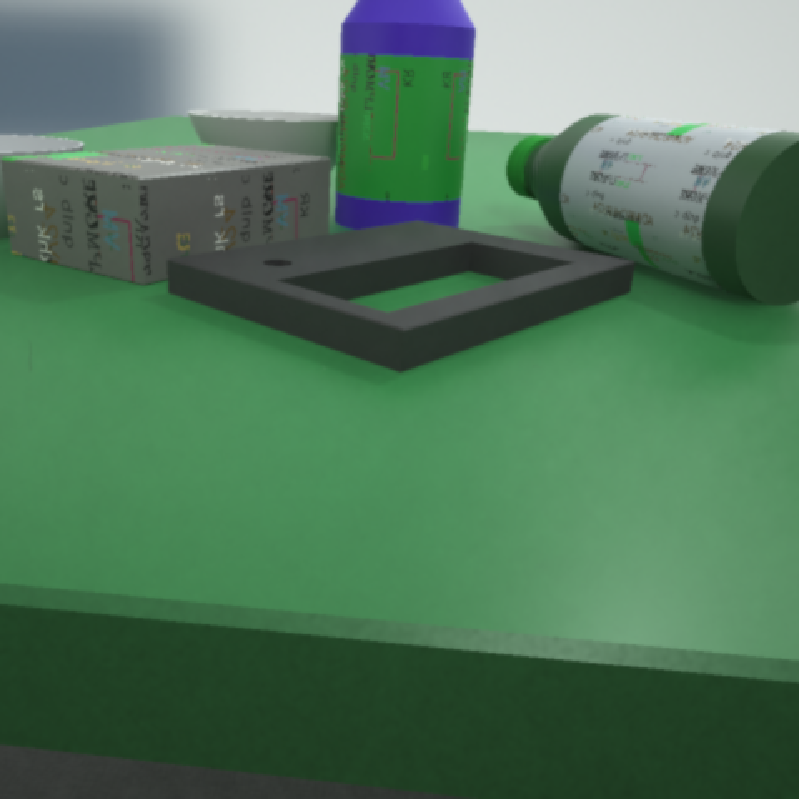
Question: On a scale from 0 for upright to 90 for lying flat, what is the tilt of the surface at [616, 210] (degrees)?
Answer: 10

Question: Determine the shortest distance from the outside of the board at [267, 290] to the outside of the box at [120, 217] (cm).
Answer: 1.1

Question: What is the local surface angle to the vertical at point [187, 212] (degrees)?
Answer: 0

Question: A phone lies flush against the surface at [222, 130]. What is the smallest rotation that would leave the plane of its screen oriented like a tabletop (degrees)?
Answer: 66

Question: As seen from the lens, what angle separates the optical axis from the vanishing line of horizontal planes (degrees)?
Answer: 22

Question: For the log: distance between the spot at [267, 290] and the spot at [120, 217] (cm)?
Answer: 6.9

